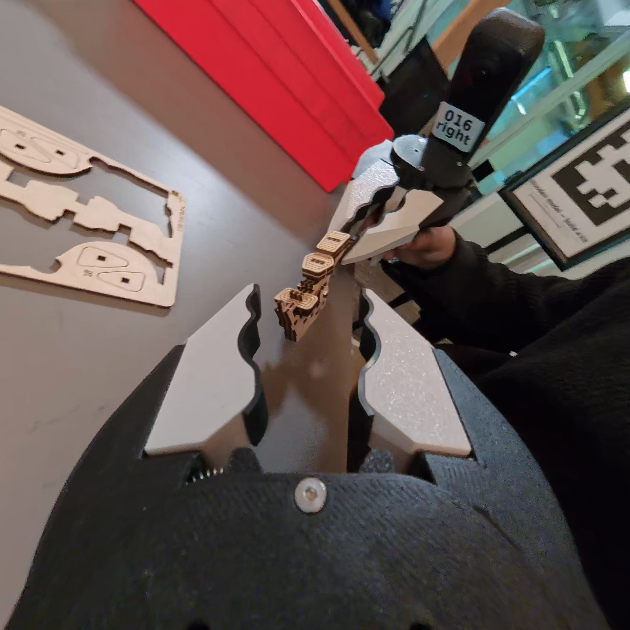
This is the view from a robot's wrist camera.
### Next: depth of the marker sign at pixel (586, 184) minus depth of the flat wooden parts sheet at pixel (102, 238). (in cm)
43.3

